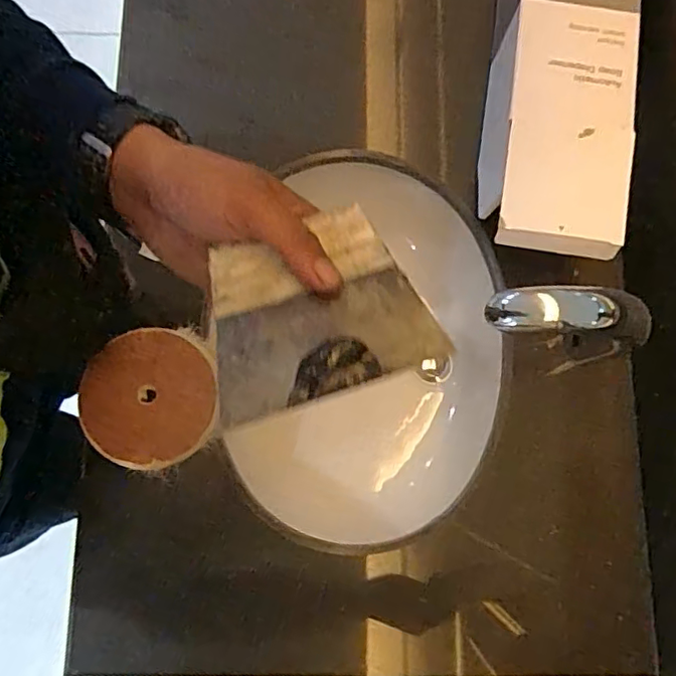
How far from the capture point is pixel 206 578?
2.082ft

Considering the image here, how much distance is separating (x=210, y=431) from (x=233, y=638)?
21.9cm

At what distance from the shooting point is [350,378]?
26.3 cm

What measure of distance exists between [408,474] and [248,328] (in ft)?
2.029

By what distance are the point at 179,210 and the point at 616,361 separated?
19.96 inches

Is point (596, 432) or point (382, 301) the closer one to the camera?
point (382, 301)

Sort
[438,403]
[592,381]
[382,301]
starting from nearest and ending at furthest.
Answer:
[382,301] < [592,381] < [438,403]

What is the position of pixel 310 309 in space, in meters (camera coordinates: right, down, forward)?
(-0.014, -0.014, 0.284)

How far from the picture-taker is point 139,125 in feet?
1.045

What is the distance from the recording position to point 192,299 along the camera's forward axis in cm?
64.1

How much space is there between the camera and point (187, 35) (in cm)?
73.3

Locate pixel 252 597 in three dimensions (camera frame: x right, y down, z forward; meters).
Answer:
(-0.093, 0.283, 0.631)

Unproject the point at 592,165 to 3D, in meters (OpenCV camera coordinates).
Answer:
(0.245, -0.166, 0.556)

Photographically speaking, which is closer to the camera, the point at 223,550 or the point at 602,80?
the point at 602,80

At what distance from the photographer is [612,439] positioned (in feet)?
2.075

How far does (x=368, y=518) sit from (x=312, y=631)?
223 millimetres

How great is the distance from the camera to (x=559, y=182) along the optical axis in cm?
55.2

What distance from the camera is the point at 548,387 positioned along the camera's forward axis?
66.6 centimetres

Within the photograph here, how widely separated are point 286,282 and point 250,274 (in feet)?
0.063

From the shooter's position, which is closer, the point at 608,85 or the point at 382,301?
the point at 382,301

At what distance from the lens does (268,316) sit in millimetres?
285

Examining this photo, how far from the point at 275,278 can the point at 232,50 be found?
56.4 cm

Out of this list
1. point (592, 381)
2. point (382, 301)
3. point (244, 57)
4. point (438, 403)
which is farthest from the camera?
point (438, 403)
